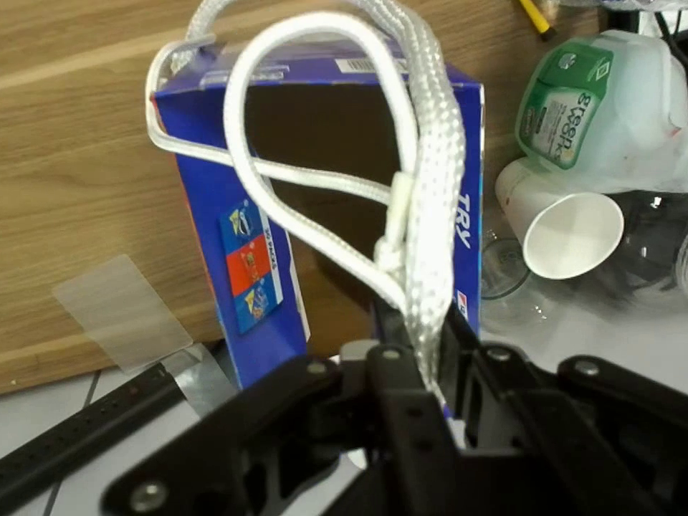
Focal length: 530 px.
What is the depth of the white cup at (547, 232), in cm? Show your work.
True size ≈ 8.0 cm
Edge pixels: (530, 269), (569, 187)
Size in the image = √((569 - 530)² + (269 - 187)²) = 91 px
Distance from the camera = focal length · true size / size in the image = 530 · 8.0 / 91 = 46.6 cm
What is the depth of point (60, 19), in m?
0.43
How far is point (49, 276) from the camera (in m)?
0.55
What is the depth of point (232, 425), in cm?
10.0
